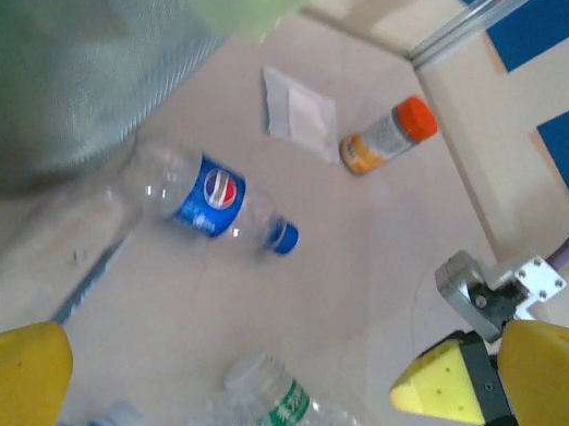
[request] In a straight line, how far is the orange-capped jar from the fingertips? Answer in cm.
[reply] 41.8 cm.
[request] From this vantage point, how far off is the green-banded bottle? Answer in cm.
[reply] 28.0 cm.
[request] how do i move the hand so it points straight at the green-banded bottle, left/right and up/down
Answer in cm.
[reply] Left: 0.3 cm, down: 17.9 cm.
